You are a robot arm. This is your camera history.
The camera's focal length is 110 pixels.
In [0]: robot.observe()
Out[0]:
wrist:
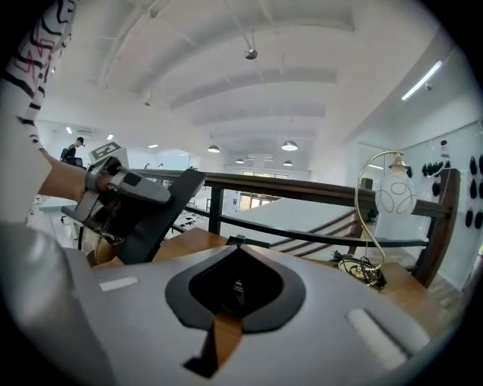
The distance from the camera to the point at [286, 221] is 1.90 m.
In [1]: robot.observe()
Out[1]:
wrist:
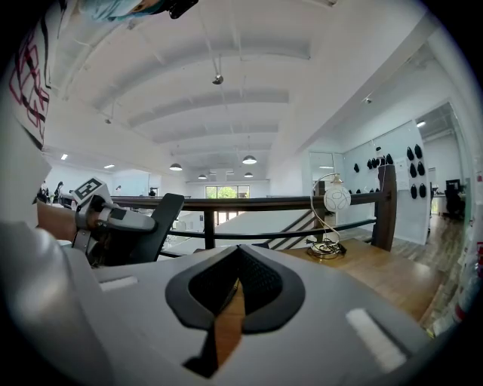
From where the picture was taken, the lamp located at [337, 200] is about 0.46 m away.
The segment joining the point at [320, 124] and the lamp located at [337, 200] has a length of 2.07 m.
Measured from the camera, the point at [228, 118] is 3.57 m away.
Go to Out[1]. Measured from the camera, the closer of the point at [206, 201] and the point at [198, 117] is the point at [206, 201].
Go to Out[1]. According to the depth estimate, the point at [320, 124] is 1.70 m from the camera.
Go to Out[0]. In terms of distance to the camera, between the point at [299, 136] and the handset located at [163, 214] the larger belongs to the point at [299, 136].
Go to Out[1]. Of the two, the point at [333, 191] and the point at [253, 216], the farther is the point at [253, 216].
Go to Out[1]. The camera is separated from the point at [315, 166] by 3.38 m.
